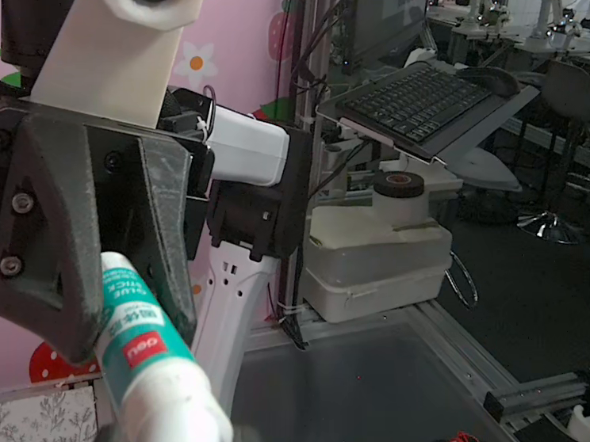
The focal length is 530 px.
How far is point (79, 53) from where the picture was taken? Use centimeters.
16.8

Estimate the camera's range to point (104, 178). Use centimeters.
17.5

How much distance separates the camera from point (214, 45)? Use centimeters.
67.7

Which is nearer to the camera, would you say: point (171, 399) or point (294, 212)?
point (171, 399)

Could you estimate how far point (86, 232) is from the camera? Use centimeters.
14.0

